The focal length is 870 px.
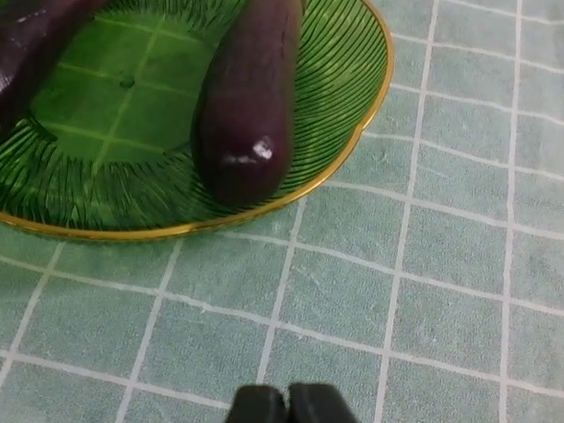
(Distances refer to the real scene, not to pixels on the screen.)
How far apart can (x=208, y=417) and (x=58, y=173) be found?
0.136m

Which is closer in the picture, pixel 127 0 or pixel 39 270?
pixel 39 270

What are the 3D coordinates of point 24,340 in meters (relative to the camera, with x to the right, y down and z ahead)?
(-0.101, 0.050, 0.337)

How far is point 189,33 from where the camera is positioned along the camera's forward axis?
45.8 cm

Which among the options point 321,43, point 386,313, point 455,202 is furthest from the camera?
point 321,43

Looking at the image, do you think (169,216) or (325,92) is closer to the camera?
(169,216)

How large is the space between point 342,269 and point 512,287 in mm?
75

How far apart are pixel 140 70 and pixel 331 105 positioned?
9.8 cm

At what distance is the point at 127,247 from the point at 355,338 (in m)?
0.103

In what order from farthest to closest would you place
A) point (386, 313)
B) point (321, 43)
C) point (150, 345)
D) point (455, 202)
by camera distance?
point (321, 43) → point (455, 202) → point (386, 313) → point (150, 345)

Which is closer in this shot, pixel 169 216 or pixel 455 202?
pixel 169 216

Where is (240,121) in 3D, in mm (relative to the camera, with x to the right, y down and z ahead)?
(-17, -38, 363)

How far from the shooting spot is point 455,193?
0.412m

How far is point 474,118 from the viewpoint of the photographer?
1.461 feet

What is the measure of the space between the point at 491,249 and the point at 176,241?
141mm

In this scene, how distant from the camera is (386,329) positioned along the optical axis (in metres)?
0.360

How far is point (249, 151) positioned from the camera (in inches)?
14.07

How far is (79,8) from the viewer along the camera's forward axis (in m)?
0.415

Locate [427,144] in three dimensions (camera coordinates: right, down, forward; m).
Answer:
(0.071, -0.033, 0.430)

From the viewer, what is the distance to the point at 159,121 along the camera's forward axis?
417 millimetres

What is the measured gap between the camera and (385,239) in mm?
389

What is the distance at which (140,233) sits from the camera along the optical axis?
332 millimetres

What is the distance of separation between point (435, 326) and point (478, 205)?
0.072 meters
